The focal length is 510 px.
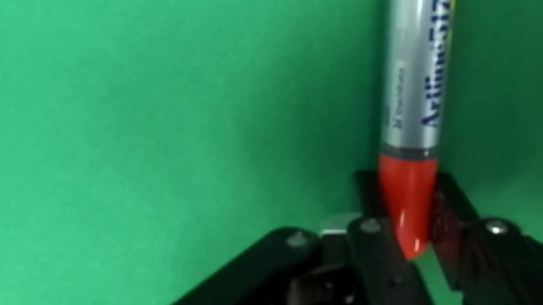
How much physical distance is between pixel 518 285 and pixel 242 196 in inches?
3.82

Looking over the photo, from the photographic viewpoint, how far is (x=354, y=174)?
0.539 feet

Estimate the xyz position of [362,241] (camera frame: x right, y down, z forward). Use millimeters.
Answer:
(21, 21, 118)

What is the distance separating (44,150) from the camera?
171 mm

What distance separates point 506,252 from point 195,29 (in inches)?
4.07

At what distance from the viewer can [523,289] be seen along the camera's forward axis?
9.2 cm

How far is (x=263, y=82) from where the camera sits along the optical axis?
0.157 m

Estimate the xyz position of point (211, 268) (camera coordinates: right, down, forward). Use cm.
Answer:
(-2.1, 4.1, 18.4)

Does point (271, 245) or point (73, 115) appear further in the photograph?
point (73, 115)

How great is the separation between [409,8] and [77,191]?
0.120m

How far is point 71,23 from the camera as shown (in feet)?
0.508

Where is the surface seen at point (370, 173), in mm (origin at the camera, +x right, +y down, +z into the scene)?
(32, 7, 161)

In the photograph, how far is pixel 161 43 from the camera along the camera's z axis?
15.5cm

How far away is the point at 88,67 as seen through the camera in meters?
0.159

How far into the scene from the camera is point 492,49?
0.484 feet

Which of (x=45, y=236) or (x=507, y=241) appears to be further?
(x=45, y=236)

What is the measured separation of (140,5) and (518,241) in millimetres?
120

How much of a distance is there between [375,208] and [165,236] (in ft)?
0.252

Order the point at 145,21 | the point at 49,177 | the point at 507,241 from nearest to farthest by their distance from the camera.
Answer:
the point at 507,241 → the point at 145,21 → the point at 49,177

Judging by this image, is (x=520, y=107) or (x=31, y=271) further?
(x=31, y=271)

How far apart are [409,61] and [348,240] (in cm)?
5.1

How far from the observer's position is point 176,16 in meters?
0.152

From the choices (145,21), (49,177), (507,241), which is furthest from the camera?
(49,177)
